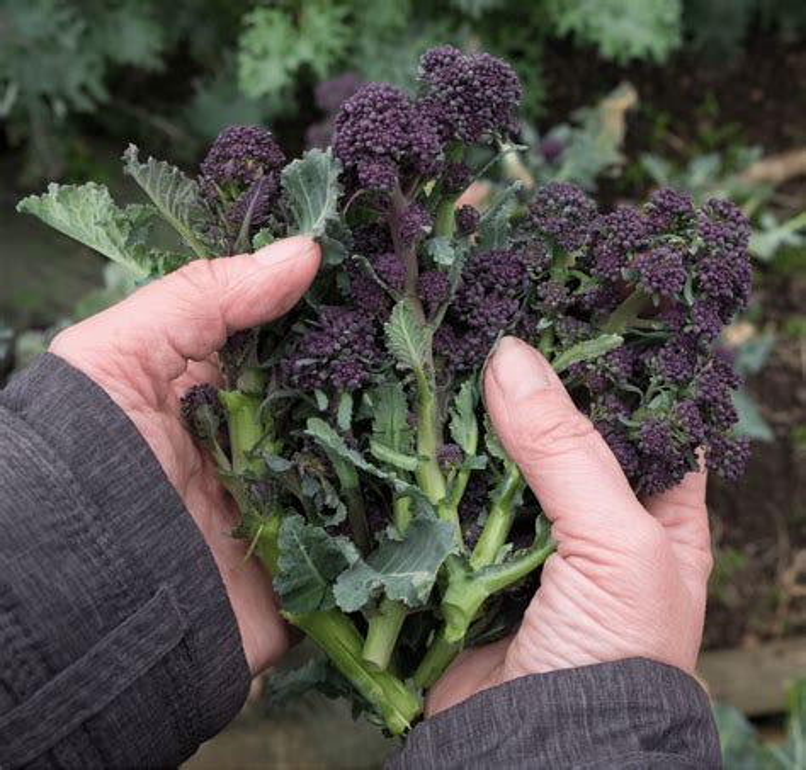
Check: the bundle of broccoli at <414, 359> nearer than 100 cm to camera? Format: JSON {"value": true}
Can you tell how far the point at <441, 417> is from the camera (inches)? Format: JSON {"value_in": 22.1}
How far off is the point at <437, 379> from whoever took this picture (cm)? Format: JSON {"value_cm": 56.2}
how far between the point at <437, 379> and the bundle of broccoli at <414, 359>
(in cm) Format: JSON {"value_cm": 2.6}
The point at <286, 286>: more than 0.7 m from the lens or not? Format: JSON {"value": false}
